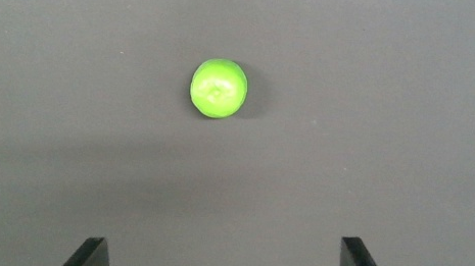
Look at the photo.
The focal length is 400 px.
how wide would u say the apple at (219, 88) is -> 7.5 centimeters
